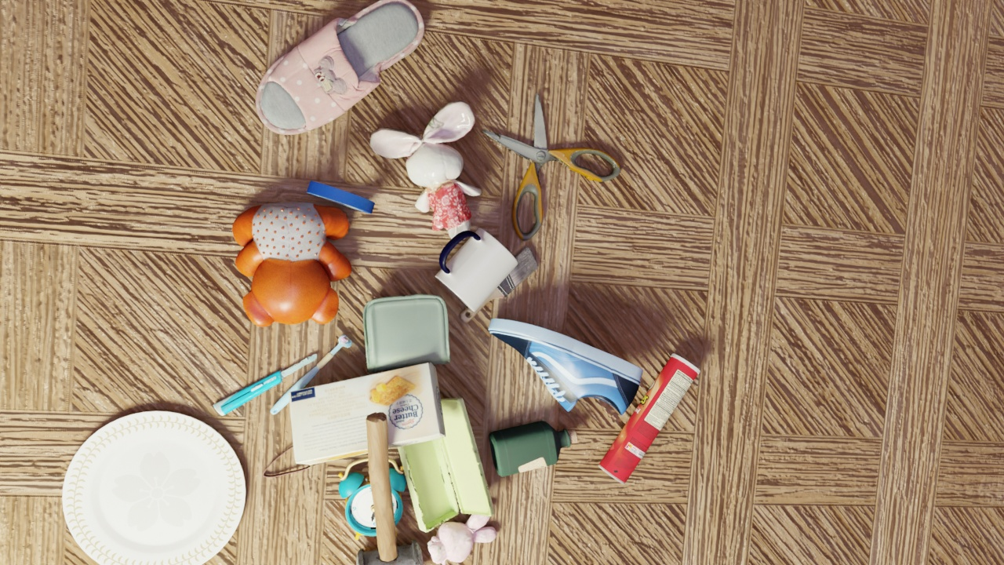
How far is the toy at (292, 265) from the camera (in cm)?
101.0
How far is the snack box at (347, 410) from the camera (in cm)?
101.8
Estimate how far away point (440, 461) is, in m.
1.045
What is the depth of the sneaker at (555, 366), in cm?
106.7
